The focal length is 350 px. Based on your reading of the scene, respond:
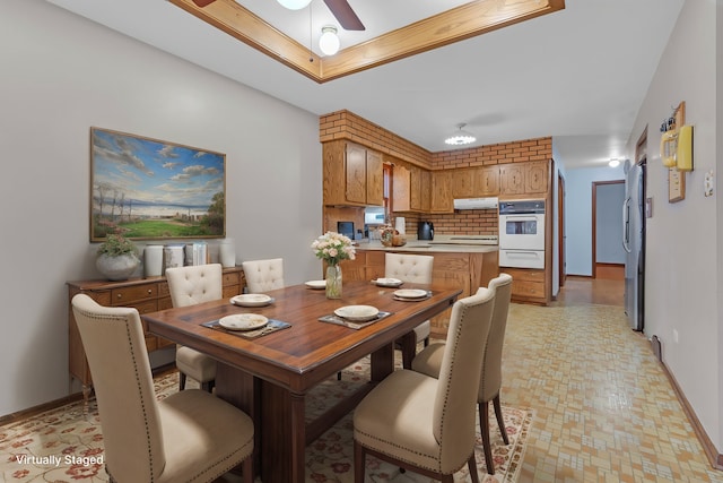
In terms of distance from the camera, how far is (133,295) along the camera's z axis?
7.97ft

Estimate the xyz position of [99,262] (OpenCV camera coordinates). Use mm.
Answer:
(-1743, 143, 2350)

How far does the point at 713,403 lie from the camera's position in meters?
1.76

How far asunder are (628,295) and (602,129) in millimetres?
2267

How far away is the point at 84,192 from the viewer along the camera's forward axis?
7.99ft

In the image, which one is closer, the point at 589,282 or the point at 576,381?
the point at 576,381

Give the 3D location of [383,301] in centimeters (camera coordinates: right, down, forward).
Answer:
(13, 36, 210)

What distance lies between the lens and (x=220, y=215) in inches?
130

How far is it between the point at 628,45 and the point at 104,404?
386 cm

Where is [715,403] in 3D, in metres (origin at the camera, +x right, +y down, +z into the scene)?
(1.74, 0.79, 1.73)

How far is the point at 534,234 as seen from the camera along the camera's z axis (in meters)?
5.26

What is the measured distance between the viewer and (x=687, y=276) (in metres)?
2.20

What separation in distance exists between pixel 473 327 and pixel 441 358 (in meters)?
0.83

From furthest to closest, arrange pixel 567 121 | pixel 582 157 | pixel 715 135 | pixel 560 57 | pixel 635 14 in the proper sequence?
pixel 582 157 > pixel 567 121 > pixel 560 57 > pixel 635 14 > pixel 715 135

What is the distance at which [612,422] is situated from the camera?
2.13 m

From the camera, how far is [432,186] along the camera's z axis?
21.3ft

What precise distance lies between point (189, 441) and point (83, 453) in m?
1.18

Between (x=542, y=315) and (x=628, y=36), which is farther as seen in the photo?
(x=542, y=315)

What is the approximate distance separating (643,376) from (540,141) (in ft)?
11.9

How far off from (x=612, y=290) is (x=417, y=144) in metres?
4.54

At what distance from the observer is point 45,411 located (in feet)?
7.43

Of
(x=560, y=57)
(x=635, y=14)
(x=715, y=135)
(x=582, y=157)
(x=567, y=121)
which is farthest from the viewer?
(x=582, y=157)

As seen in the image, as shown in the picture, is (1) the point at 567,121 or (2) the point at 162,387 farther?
(1) the point at 567,121
